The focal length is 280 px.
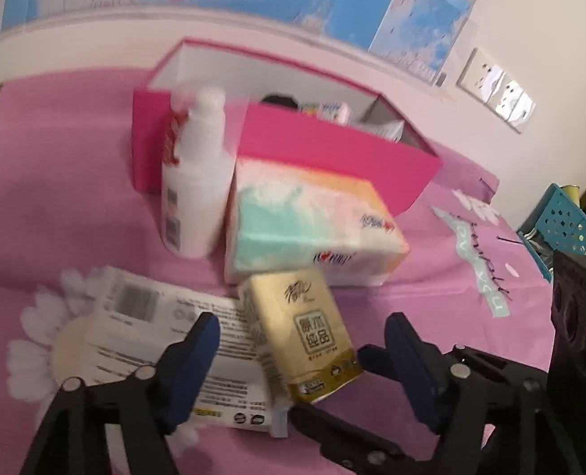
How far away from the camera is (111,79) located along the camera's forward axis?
26.9cm

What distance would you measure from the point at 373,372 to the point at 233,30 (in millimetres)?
401

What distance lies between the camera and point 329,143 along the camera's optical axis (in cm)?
20.7

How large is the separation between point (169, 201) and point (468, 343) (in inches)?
10.79

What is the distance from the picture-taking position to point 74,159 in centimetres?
21.3

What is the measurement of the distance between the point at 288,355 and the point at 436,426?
0.08m

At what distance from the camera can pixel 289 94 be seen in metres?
0.33

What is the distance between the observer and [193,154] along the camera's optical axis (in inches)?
5.28

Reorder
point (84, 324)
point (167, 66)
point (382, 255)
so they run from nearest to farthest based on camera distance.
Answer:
point (84, 324)
point (382, 255)
point (167, 66)

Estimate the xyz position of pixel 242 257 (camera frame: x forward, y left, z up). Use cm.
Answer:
(15.5, 2.9, -1.1)

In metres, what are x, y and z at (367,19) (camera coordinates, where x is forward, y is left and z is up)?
(0.285, -0.100, 0.307)

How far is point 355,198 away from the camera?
8.01 inches

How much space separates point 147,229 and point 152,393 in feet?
0.49

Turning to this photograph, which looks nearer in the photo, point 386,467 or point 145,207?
point 386,467

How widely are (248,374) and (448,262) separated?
26.0 cm

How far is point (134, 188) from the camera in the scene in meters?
0.21

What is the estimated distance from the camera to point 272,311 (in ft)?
0.43

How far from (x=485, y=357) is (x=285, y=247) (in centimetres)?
14.3

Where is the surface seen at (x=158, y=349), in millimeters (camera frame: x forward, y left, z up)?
(123, 71, -58)

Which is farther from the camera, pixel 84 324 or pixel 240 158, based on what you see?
pixel 240 158

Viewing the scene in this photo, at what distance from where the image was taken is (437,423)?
0.195 ft

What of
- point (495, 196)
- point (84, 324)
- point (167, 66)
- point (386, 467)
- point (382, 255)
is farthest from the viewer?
point (495, 196)

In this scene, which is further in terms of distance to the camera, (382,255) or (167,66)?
(167,66)
